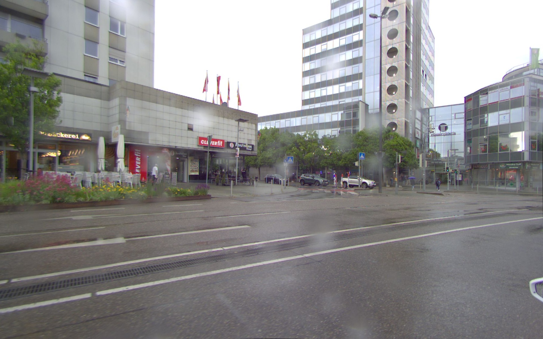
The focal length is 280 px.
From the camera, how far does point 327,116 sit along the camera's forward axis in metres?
63.6

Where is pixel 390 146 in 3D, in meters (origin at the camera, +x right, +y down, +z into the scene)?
(19.21, -4.00, 45.86)

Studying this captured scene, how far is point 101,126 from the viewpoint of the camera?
22.5m

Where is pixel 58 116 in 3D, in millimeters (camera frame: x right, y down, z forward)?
(-15711, -3835, 20294)

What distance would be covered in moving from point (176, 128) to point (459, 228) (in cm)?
2284

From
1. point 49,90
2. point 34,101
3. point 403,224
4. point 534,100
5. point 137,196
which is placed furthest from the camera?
point 534,100

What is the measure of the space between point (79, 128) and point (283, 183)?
682 inches

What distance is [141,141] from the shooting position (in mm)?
22417

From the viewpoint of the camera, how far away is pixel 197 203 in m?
11.5

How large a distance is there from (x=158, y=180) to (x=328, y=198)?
8381 millimetres

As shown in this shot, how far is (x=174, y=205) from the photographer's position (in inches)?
421

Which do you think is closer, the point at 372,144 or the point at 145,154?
the point at 145,154

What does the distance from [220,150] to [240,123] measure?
146 inches

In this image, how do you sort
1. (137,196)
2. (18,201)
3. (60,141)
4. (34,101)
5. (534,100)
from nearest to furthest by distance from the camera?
(18,201), (137,196), (34,101), (60,141), (534,100)

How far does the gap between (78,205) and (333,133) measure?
5175cm

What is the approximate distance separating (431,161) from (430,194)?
154 feet

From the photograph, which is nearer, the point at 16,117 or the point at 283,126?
the point at 16,117

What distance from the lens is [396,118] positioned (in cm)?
5330

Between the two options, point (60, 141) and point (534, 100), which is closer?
point (60, 141)

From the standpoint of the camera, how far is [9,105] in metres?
15.5

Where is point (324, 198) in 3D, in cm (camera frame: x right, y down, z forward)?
(267, 137, 1458)

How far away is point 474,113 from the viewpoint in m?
47.9

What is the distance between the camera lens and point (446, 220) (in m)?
8.57
